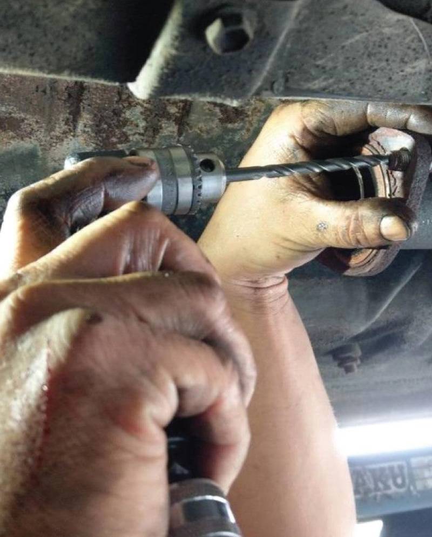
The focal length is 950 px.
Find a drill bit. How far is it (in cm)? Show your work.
Pixel: (322, 166)
Opposite edges: (226, 175), (409, 158)
Apparent size = √((409 - 226)² + (175 - 158)²) = 184 px
Real size ≈ 10.0 cm
Distance = focal length · real size / apparent size = 950 · 10.0 / 184 = 51.6 cm
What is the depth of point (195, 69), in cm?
34.1
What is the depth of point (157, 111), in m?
0.593
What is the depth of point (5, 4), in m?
0.324
